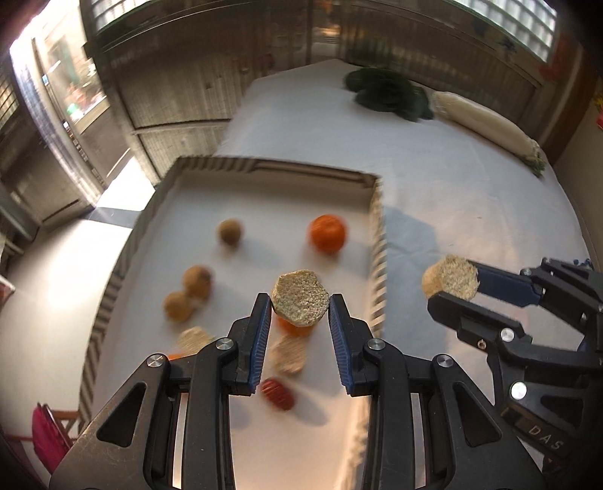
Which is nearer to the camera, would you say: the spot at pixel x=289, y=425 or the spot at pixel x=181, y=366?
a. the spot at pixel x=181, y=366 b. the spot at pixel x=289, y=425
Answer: a.
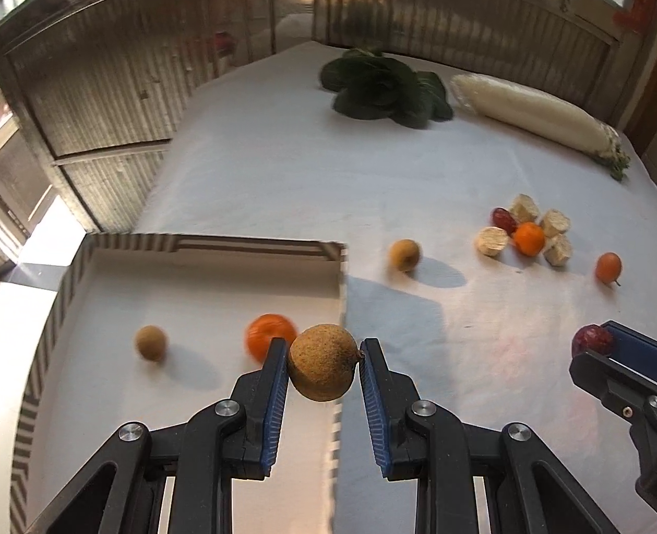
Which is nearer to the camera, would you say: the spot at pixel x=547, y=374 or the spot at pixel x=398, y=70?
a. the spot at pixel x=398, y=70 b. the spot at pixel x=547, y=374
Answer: b.
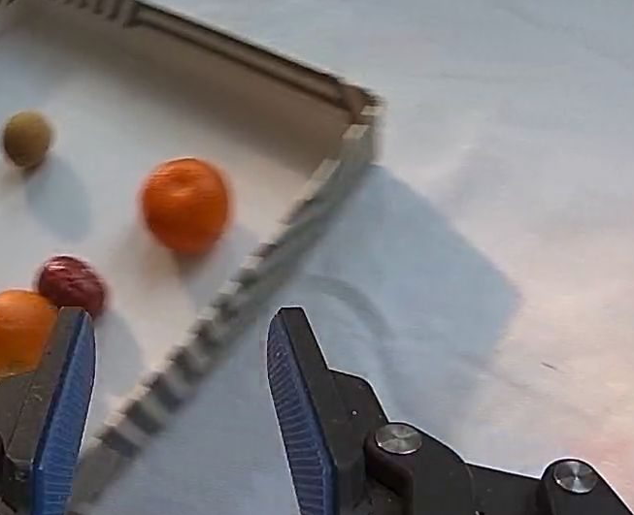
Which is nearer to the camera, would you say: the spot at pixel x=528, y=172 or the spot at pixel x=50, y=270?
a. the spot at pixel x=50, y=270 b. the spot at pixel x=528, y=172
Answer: a.
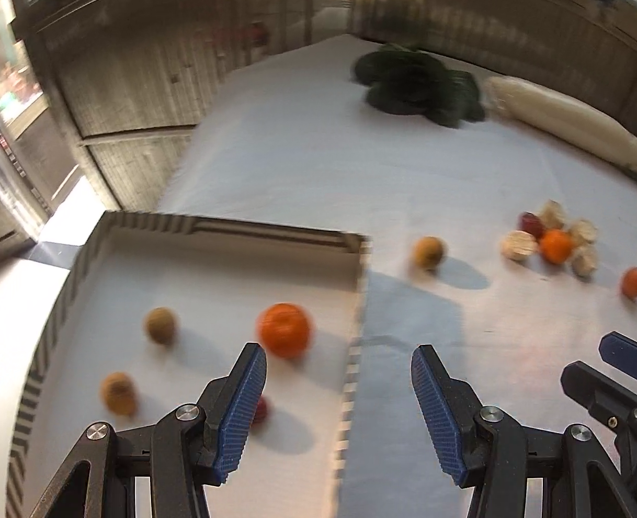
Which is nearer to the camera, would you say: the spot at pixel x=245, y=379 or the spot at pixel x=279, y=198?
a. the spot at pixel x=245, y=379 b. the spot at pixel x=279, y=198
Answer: a.
